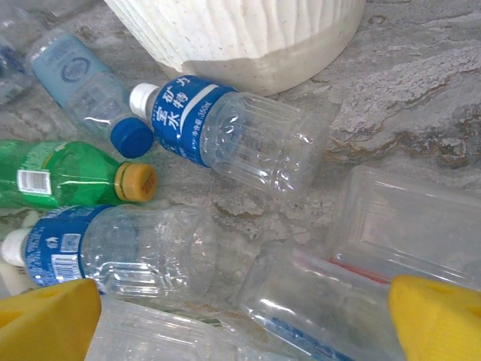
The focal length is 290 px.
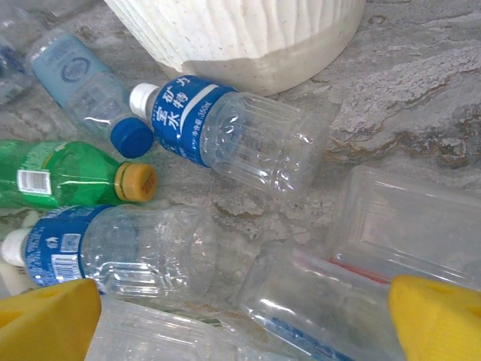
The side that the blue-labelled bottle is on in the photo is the left.
